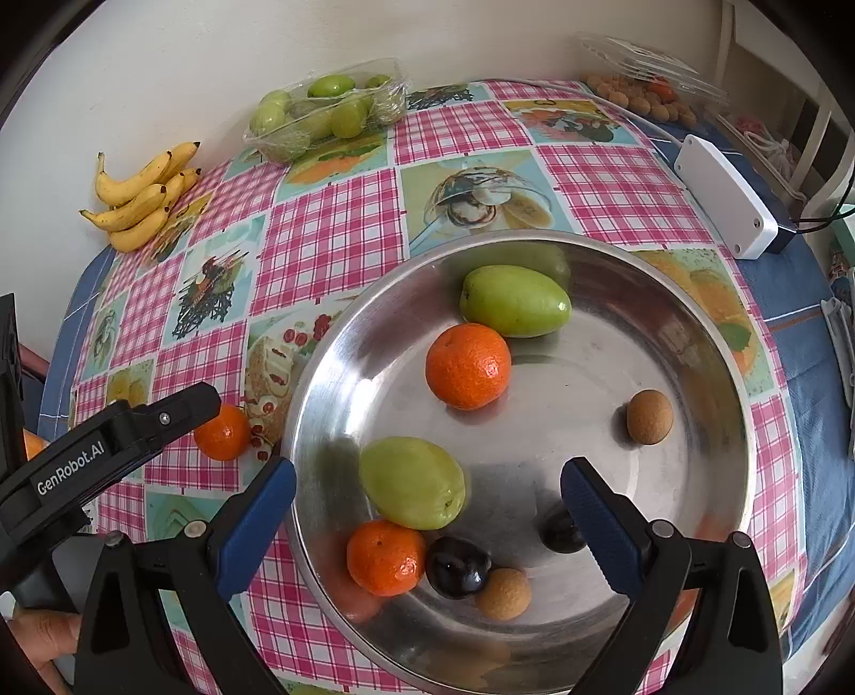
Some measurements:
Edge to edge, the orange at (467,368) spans 3.8 cm.
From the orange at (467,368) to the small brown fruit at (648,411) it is 9.1 cm.
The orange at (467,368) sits 14.0 cm from the camera.
